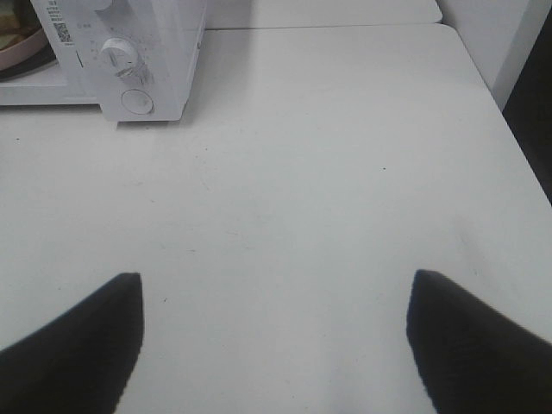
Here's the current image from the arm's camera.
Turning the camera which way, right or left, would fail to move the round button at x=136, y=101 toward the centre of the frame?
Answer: Right
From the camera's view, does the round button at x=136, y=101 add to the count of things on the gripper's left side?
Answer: Yes
